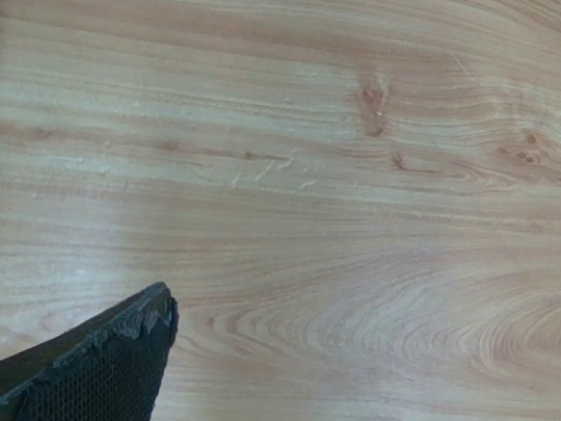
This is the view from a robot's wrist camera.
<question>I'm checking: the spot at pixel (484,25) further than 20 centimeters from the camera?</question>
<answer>Yep.</answer>
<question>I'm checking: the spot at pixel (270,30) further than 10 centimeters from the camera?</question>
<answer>Yep.</answer>
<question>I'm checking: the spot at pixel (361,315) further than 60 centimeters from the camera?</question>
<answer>Nope.</answer>
